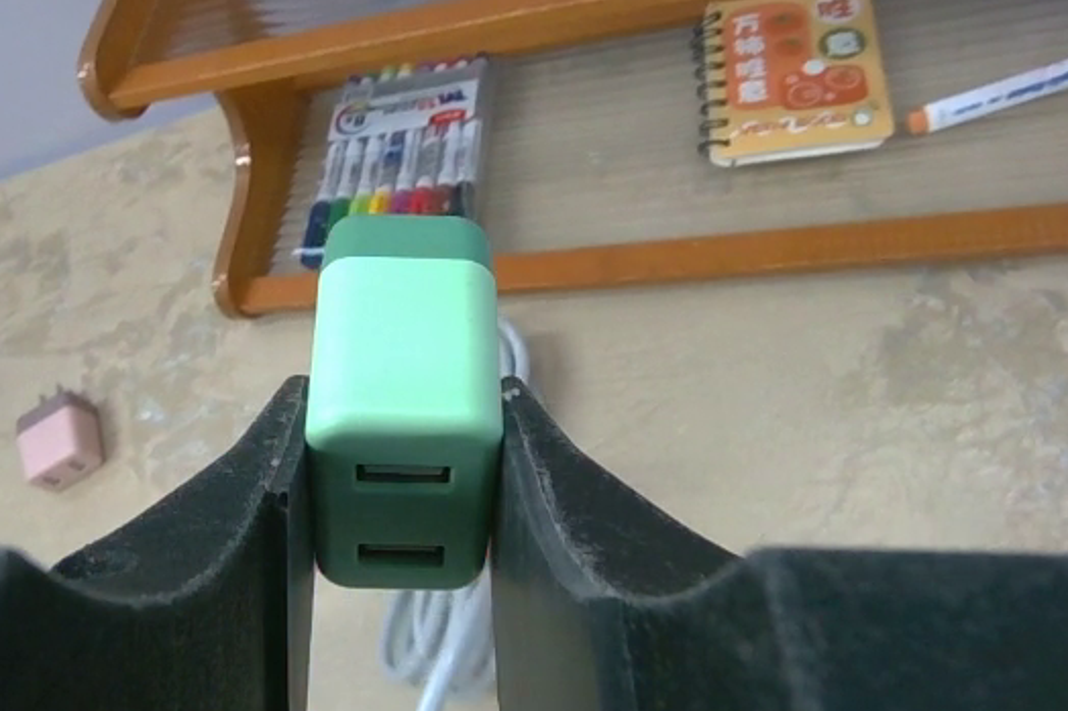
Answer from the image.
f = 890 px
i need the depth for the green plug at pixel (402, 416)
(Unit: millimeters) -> 115 mm
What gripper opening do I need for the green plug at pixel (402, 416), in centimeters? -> 2.5 cm
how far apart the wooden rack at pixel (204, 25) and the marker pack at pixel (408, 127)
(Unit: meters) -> 0.134 m
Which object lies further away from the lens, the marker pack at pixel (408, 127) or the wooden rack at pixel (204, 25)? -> the marker pack
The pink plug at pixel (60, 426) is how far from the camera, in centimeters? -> 51.2 cm
